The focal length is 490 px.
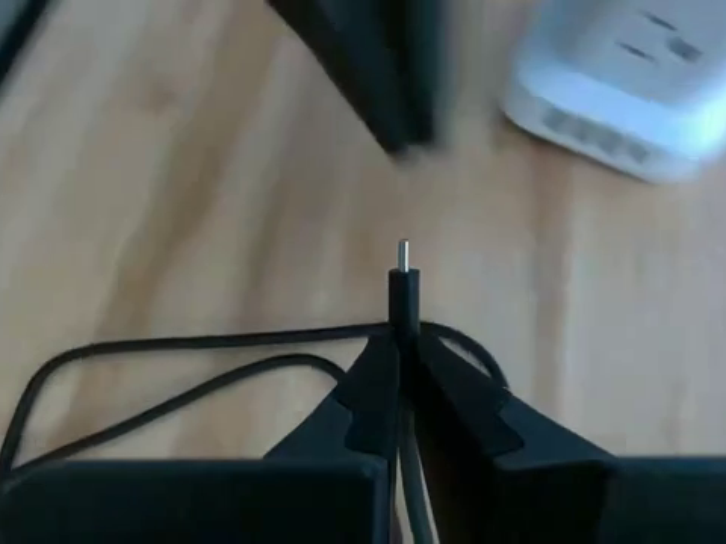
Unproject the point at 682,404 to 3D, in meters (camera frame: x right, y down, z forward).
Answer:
(0.107, 0.044, 0.164)

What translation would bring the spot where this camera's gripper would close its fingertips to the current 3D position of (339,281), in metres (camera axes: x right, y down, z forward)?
(-0.019, -0.015, 0.079)

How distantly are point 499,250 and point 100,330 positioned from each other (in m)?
0.156

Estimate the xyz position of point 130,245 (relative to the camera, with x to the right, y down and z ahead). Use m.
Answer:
(-0.095, -0.011, 0.200)

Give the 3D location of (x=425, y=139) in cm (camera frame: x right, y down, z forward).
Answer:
(1.5, -3.1, 11.6)

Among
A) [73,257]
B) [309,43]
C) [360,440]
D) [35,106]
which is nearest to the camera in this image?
[360,440]

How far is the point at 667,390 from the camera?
0.166m

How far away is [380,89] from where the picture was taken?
0.108m

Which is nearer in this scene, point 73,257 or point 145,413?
point 145,413

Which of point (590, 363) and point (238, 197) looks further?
point (238, 197)

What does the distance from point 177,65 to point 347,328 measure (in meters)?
0.155

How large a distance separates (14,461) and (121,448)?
3.9cm

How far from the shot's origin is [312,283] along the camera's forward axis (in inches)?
7.43

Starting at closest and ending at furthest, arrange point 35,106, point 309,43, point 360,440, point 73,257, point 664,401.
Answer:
point 360,440 < point 309,43 < point 664,401 < point 73,257 < point 35,106

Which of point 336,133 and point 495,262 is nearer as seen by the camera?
point 495,262

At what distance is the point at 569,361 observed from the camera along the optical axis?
0.171m

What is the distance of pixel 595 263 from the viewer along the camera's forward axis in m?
0.184

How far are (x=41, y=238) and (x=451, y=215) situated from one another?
0.559ft

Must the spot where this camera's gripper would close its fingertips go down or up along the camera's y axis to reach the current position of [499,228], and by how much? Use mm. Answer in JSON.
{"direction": "up", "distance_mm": 35}

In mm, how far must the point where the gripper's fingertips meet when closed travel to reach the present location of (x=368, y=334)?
71

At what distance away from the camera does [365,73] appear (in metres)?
0.106

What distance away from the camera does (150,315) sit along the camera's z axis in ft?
0.618

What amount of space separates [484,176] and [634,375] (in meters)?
0.092

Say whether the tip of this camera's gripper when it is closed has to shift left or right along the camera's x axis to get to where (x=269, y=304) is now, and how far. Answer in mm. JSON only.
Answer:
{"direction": "left", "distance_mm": 45}

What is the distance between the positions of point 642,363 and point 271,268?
13.8 cm

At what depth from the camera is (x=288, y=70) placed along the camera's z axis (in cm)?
22.7

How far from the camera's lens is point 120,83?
23.2 cm
